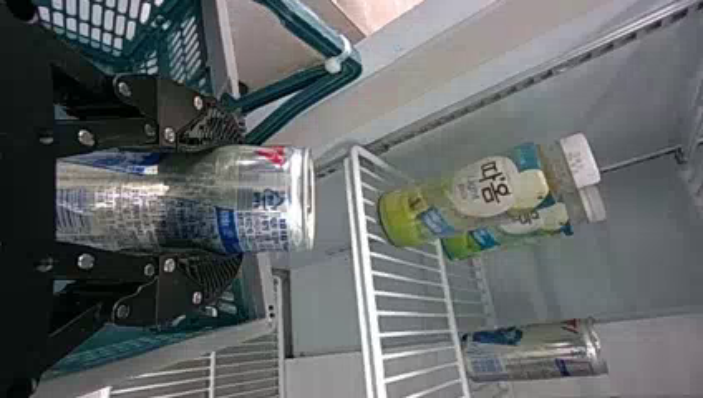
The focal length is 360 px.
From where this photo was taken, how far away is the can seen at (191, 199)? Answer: around 155mm
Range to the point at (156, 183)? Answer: around 157mm
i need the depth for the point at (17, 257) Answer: around 79mm
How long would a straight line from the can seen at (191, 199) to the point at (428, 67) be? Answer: around 197mm
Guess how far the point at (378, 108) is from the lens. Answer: around 311mm
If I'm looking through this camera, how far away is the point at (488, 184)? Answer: around 284mm
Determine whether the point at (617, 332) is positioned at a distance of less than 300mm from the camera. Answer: no
